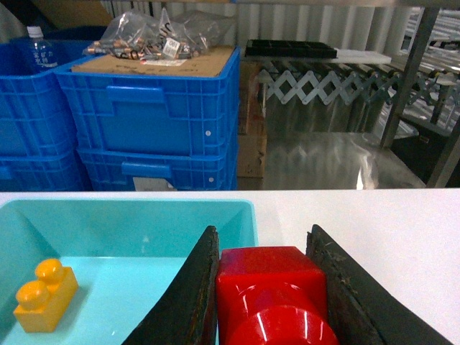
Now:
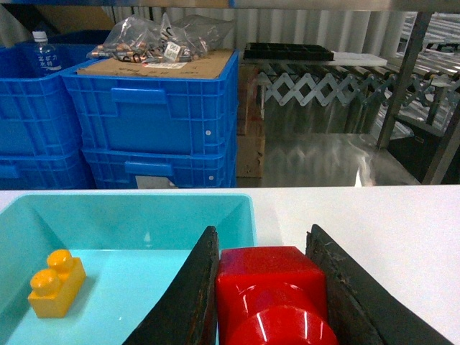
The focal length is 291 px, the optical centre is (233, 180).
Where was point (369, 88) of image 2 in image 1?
[373, 86]
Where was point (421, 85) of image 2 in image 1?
[426, 83]
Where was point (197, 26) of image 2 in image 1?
[197, 22]
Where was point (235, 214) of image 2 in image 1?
[236, 219]
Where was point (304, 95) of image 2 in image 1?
[306, 94]
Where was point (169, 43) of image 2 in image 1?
[169, 39]
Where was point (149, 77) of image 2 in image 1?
[146, 75]
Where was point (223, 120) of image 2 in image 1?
[223, 120]
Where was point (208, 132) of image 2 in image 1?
[207, 133]
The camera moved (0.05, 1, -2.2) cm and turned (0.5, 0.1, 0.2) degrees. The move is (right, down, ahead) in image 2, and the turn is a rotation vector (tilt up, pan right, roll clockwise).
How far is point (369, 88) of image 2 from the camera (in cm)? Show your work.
Match in image 1: (373, 86)
Lens distortion: small
With the camera's turn undone = (373, 86) rotated by (-0.5, -0.1, -0.2) degrees = (372, 88)
Disparity in x = 372 − 369 = 3 px, too small to triangulate
Estimated depth ≈ 147.0 cm
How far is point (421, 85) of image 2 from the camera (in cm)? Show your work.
Match in image 1: (426, 83)
Lens distortion: small
With the camera's turn undone = (426, 83) rotated by (-0.5, -0.1, -0.2) degrees = (424, 85)
Disparity in x = 424 − 421 = 3 px, too small to triangulate
Estimated depth ≈ 145.4 cm
